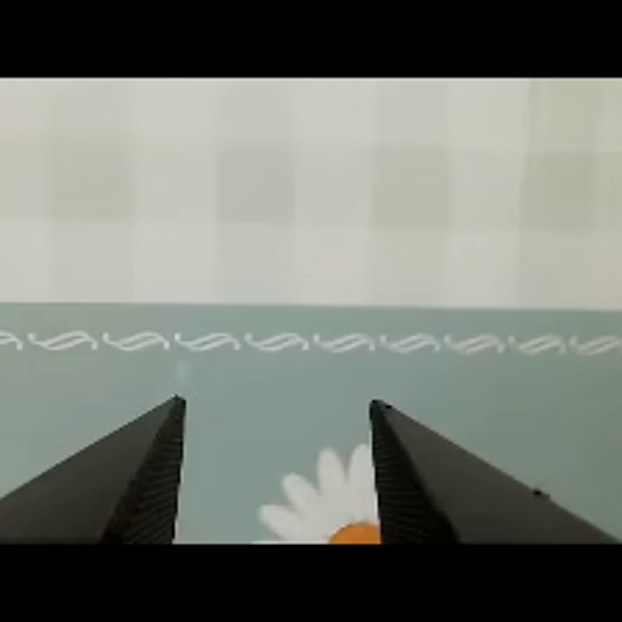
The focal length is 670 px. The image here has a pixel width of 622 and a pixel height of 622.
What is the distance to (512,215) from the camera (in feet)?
1.130

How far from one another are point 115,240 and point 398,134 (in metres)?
0.149

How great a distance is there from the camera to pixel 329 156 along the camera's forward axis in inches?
12.97

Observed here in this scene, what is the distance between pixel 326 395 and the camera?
1.129 feet

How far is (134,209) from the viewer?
0.322 meters

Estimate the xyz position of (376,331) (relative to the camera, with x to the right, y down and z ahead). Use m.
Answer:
(0.045, 0.005, 0.344)

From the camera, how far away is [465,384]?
0.353 metres

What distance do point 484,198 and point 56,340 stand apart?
8.88 inches

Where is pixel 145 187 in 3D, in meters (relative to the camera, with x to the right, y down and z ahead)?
(-0.069, -0.065, 0.321)

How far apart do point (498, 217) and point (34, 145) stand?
0.231 metres

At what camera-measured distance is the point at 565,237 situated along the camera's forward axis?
13.77 inches

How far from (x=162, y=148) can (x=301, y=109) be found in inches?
2.75

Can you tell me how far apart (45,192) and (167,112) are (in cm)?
6.9

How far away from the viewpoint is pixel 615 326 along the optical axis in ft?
1.181

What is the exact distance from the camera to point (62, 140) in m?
0.314

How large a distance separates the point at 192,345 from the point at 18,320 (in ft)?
0.277

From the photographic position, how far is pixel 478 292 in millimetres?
348

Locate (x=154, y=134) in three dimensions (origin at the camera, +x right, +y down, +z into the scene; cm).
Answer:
(-6.5, -9.0, 31.9)
